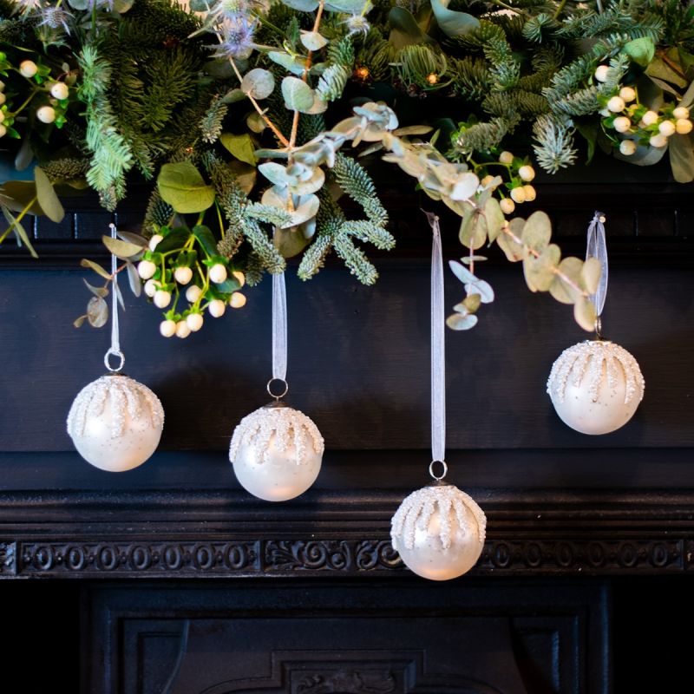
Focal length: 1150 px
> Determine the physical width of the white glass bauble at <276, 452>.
8.1 cm
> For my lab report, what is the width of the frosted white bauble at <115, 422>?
8.0 cm
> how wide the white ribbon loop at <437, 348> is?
1.1 cm
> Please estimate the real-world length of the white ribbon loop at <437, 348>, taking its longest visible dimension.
22.8 cm
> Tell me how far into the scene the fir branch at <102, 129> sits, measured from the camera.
87.7 cm
